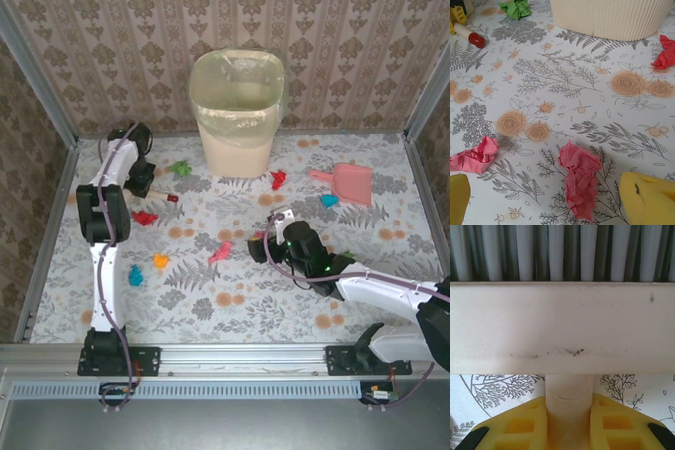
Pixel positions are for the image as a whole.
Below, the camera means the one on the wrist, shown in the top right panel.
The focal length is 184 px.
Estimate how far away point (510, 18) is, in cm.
40.1
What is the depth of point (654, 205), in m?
0.068
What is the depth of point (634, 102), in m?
0.239
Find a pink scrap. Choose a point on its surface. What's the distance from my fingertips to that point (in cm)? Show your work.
Where the fingertips would meet: at (544, 181), depth ≈ 9.3 cm
Pink scrap: at (580, 178), depth ≈ 18.1 cm
Forward = object depth - fingertip depth = 18.1 - 9.3 = 8.8 cm
Right of the fingertips ≈ 3.6 cm
Down from the fingertips ≈ 3.0 cm
Straight-line distance = √(forward² + right² + down²) = √(8.8² + 3.6² + 3.0²) = 10.0 cm
